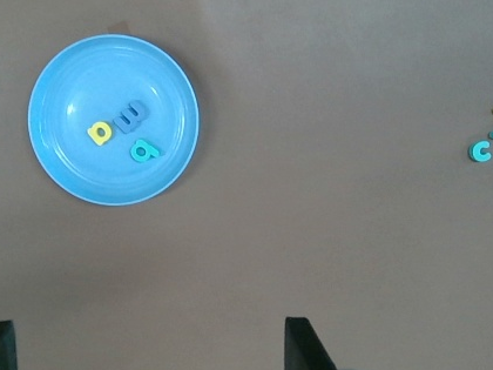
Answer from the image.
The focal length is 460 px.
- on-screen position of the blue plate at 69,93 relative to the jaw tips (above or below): Above.
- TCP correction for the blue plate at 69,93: Left 12.2cm, then up 10.2cm.
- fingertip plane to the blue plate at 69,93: 38.4cm.
